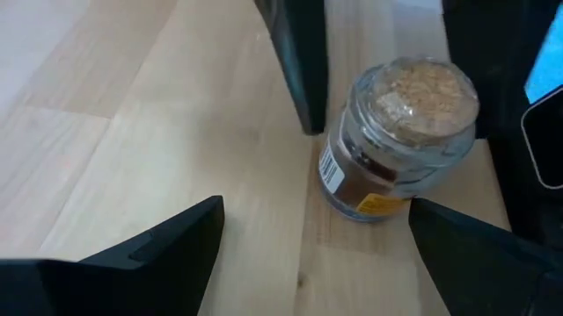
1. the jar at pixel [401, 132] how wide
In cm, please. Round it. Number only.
4
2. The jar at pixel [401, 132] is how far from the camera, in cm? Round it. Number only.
7
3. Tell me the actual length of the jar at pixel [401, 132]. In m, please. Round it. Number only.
0.06
